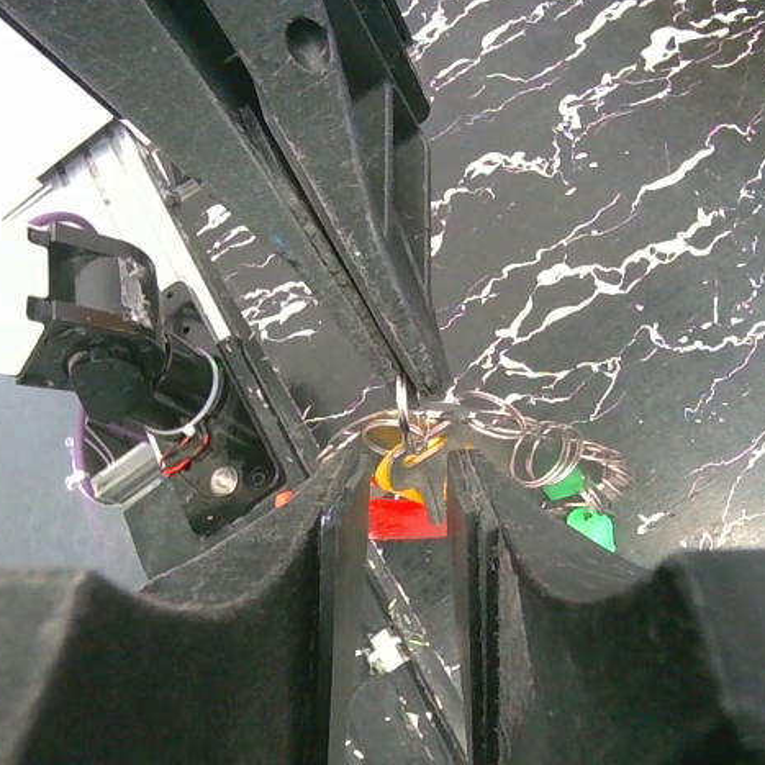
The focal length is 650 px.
Q: Is the green tag at 575,482 less than 520 mm from where the fingers end? Reply YES or NO.
A: YES
